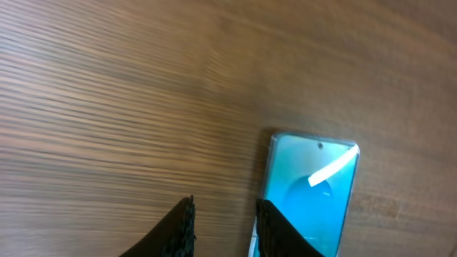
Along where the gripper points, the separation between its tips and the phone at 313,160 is 0.059 m.
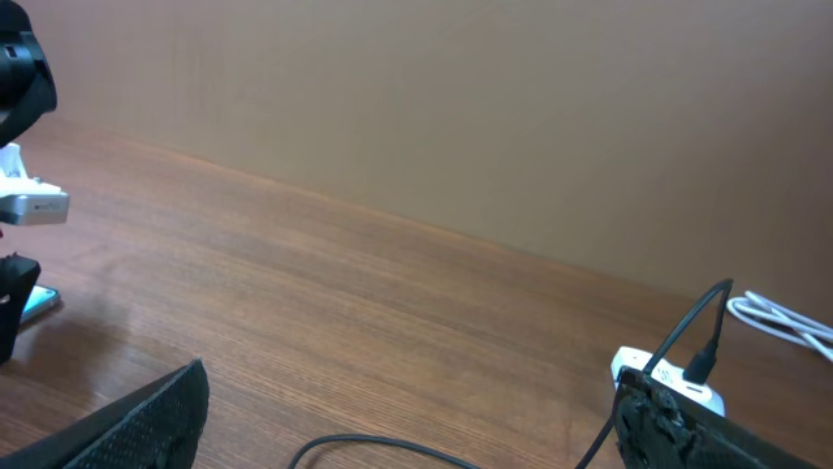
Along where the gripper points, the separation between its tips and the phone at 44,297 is 0.212 m.
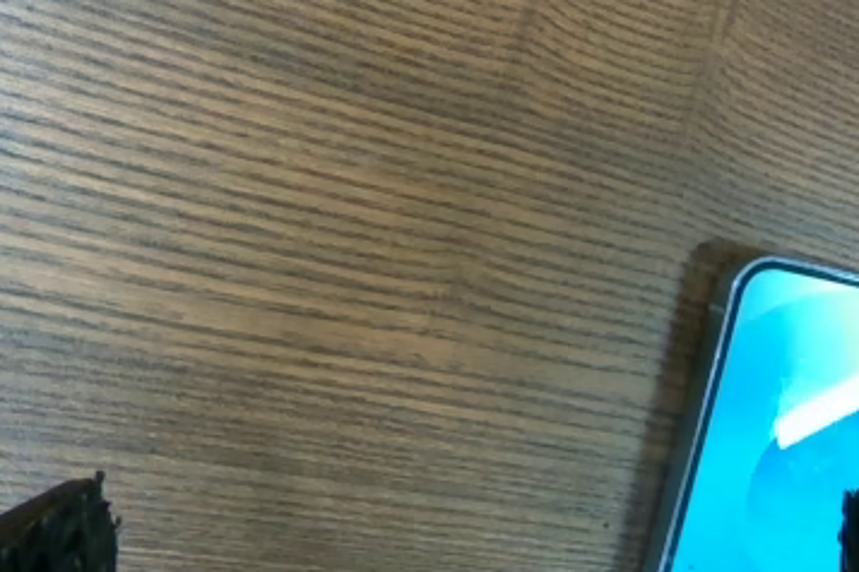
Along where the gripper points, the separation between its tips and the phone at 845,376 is 0.061 m.
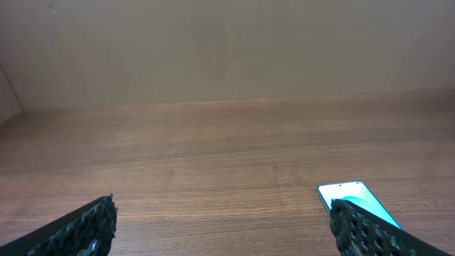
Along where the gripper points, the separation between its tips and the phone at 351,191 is 0.175 m.
